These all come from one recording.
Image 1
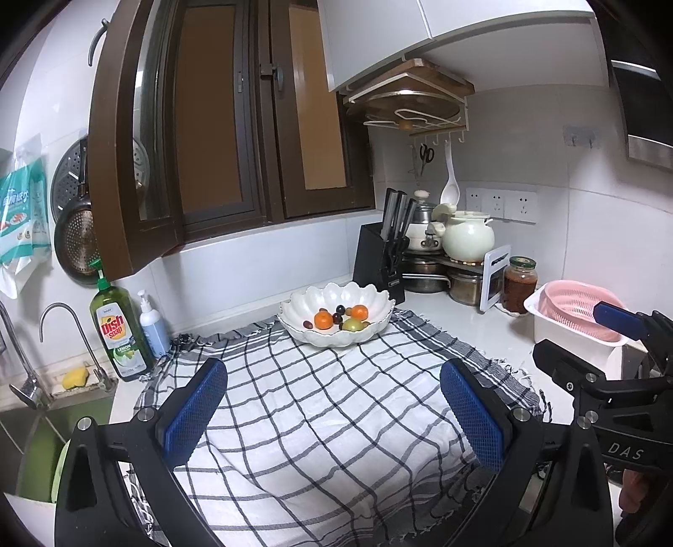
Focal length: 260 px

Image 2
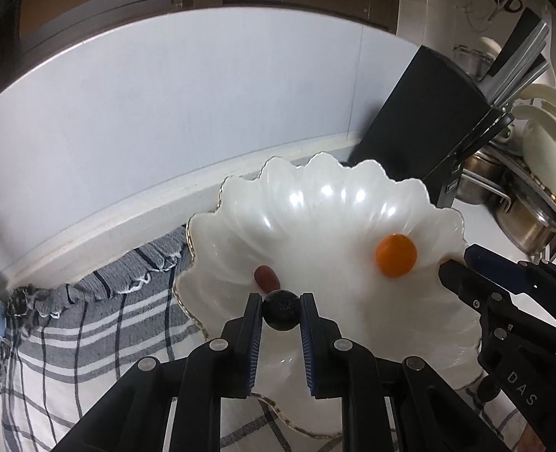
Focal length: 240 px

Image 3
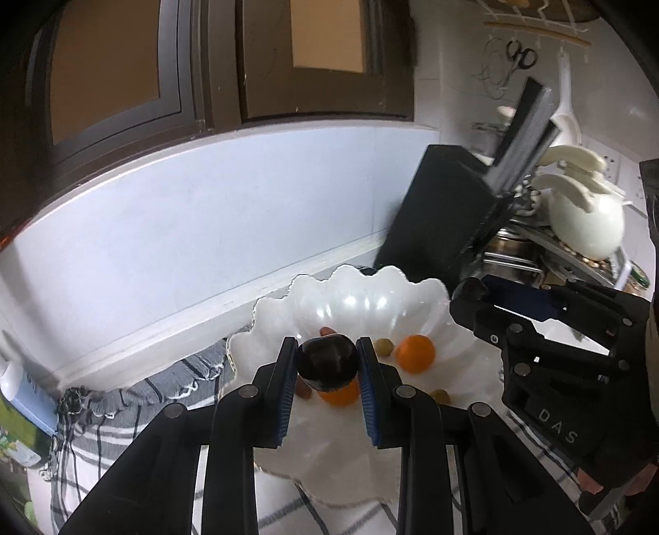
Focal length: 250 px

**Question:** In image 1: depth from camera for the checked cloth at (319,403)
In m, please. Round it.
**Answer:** 0.41m.

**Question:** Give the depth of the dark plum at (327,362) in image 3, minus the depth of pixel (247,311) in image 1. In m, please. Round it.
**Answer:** -0.59m.

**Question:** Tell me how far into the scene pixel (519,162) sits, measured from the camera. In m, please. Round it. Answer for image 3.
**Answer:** 0.17m.

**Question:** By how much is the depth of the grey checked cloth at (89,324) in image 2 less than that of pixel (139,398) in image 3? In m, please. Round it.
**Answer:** 0.05m.

